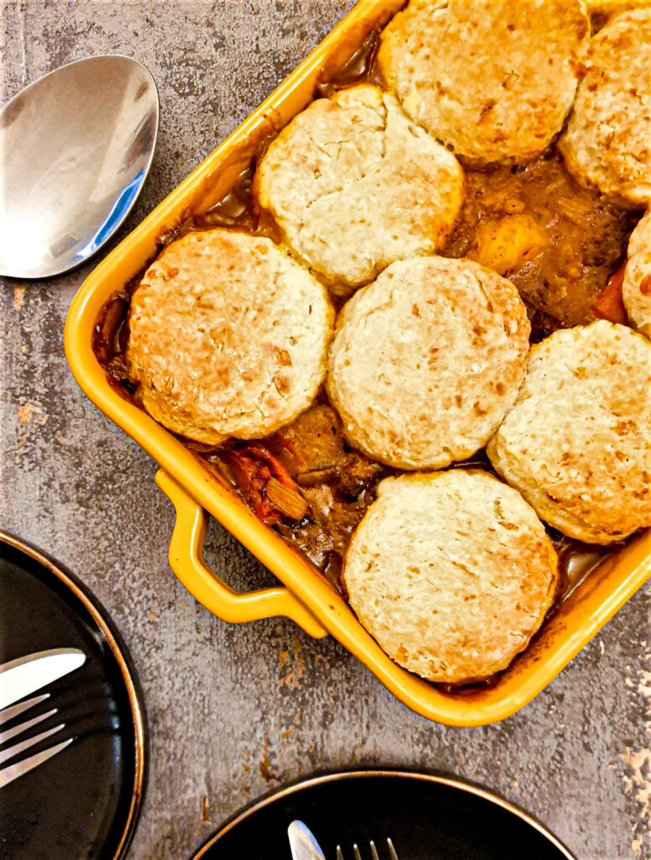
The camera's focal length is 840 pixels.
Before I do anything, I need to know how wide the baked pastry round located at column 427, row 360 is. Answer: 7.2cm
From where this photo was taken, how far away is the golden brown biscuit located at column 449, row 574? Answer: 28.0cm
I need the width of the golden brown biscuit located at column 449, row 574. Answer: 6.8cm
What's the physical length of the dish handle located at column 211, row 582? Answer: 7.8cm
